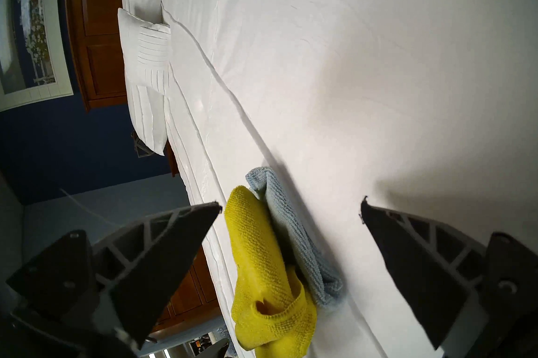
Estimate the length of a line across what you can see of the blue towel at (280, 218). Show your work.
Real size ≈ 13.7 cm
Endpoints: (250, 171), (336, 305)
Size in the image = √((336 − 250)² + (305 − 171)²) = 159 px
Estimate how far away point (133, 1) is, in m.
0.841
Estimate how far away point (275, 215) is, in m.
0.205
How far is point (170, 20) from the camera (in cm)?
75.2
